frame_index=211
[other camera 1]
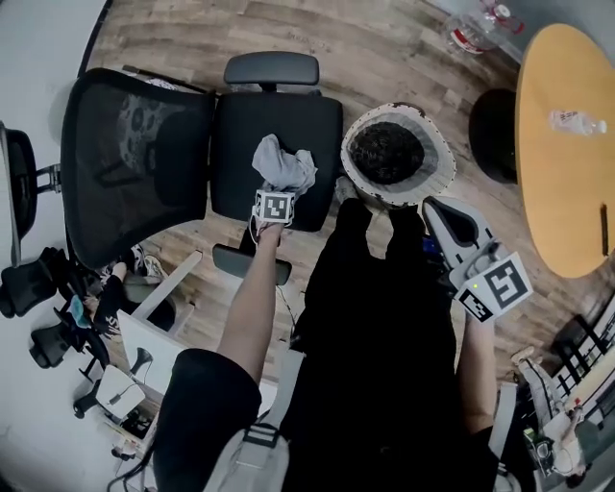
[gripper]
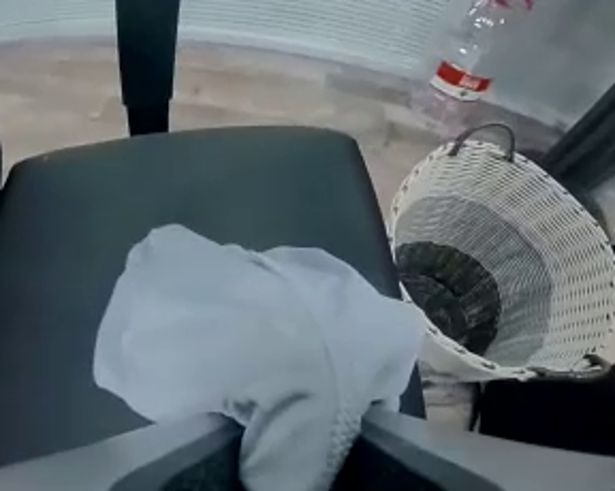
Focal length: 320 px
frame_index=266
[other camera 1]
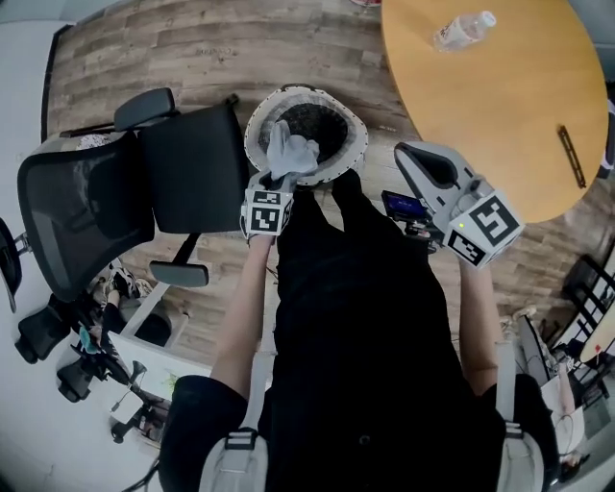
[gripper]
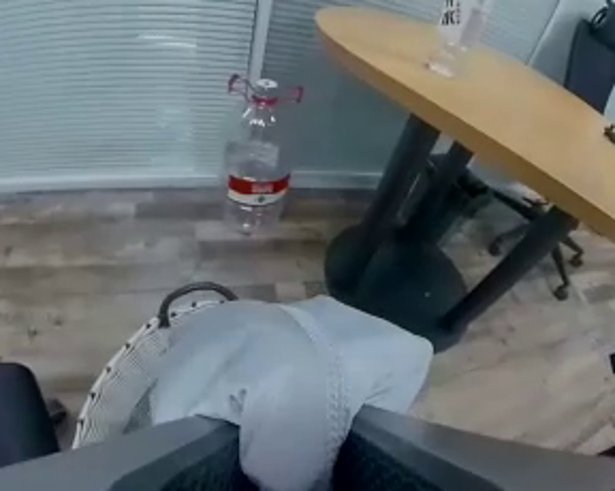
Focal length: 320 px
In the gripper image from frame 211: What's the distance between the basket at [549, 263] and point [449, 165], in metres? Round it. 0.31m.
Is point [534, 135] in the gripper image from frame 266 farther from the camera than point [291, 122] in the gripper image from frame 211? No.
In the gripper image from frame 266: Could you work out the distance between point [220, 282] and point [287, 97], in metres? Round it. 0.59m.
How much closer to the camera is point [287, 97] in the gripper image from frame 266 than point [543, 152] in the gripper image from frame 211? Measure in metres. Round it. 0.31m.
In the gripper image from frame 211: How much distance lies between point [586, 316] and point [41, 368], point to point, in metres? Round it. 0.76m.
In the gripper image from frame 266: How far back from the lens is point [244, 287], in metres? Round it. 1.00m.
